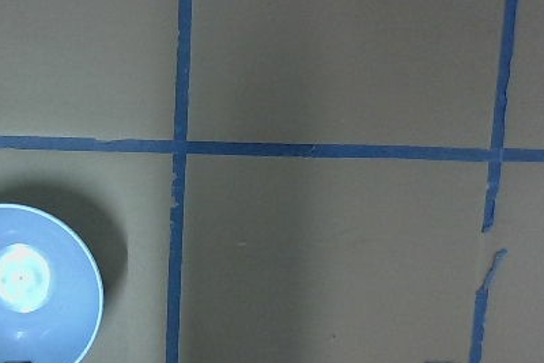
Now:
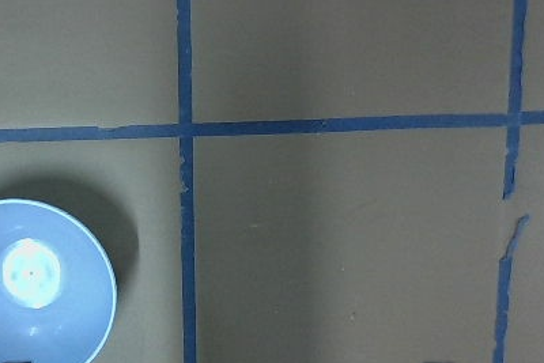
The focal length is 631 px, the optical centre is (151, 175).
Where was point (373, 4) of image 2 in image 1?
[367, 37]
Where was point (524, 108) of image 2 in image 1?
[506, 144]
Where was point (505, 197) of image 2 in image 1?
[484, 230]
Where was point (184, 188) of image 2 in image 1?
[175, 203]
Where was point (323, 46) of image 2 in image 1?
[316, 74]
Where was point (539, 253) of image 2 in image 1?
[515, 286]
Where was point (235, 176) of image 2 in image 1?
[226, 194]
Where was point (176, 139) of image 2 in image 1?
[170, 155]
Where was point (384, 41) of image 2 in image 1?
[375, 73]
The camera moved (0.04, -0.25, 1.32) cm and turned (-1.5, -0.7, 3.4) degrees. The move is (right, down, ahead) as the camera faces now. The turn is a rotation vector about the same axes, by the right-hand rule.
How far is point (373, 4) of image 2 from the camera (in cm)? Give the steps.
Same point in image 1: (367, 37)
Lens distortion: small
Without the rotation = (367, 37) rotated by (1.5, 0.7, -3.4) degrees = (368, 6)
Disparity in x = 368 - 373 = -5 px, too small to triangulate
Estimated depth ≈ 45.1 cm
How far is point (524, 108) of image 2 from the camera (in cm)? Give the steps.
Same point in image 1: (506, 144)
Lens distortion: small
Without the rotation = (506, 144) rotated by (1.5, 0.7, -3.4) degrees = (514, 106)
Disparity in x = 514 - 524 = -10 px
Pixels from centre = 514 - 151 = 363 px
Depth = (focal length · move right - pixels from centre · move ahead) / disparity = (631 · 0.04 - 363 · 1.32) / (-10) = (25.24 - 479.16) / (-10) = -453.92 / (-10) = 45.4 cm
